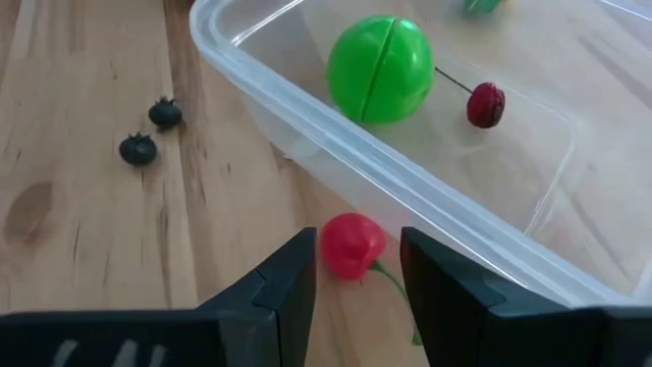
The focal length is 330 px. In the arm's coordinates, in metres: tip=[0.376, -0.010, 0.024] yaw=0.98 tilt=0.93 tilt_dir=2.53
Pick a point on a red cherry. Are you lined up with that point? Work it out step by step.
Red cherry: pixel (351, 238)
Spot straight below the gripper: (353, 269)
Error right in the image ≈ -0.001 m
Error up in the image ≈ 0.012 m
Image right, in the arm's axes = (cos(yaw), sin(yaw)) = (cos(0.98), sin(0.98)) = (0.557, 0.830)
Image up, in the arm's axes = (-sin(yaw), cos(yaw)) = (-0.830, 0.557)
Move = error right · image right + error up · image up = -0.001 · (0.557, 0.830) + 0.012 · (-0.830, 0.557) = (-0.011, 0.006) m
Goal = tip + move = (0.376, -0.010) + (-0.011, 0.006) = (0.365, -0.004) m
Distance to move = √((-0.011)² + 0.006²) = 0.013 m
Lined up (within 0.02 m)? 0.013 < 0.02, so yes
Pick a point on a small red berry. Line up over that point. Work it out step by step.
Small red berry: pixel (485, 105)
Spot straight below the gripper: (353, 269)
Error right in the image ≈ 0.074 m
Error up in the image ≈ 0.088 m
Image right, in the arm's axes = (cos(yaw), sin(yaw)) = (cos(0.98), sin(0.98)) = (0.557, 0.830)
Image up, in the arm's axes = (-sin(yaw), cos(yaw)) = (-0.830, 0.557)
Move = error right · image right + error up · image up = 0.074 · (0.557, 0.830) + 0.088 · (-0.830, 0.557) = (-0.032, 0.110) m
Goal = tip + move = (0.376, -0.010) + (-0.032, 0.110) = (0.344, 0.100) m
Distance to move = √((-0.032)² + 0.110²) = 0.115 m
Already lined up (within 0.02 m)? 0.115 ≥ 0.02, so no
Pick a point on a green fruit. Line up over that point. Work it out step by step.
Green fruit: pixel (381, 62)
Spot straight below the gripper: (353, 269)
Error right in the image ≈ 0.013 m
Error up in the image ≈ 0.083 m
Image right, in the arm's axes = (cos(yaw), sin(yaw)) = (cos(0.98), sin(0.98)) = (0.557, 0.830)
Image up, in the arm's axes = (-sin(yaw), cos(yaw)) = (-0.830, 0.557)
Move = error right · image right + error up · image up = 0.013 · (0.557, 0.830) + 0.083 · (-0.830, 0.557) = (-0.062, 0.057) m
Goal = tip + move = (0.376, -0.010) + (-0.062, 0.057) = (0.314, 0.047) m
Distance to move = √((-0.062)² + 0.057²) = 0.084 m
Already lined up (within 0.02 m)? 0.084 ≥ 0.02, so no
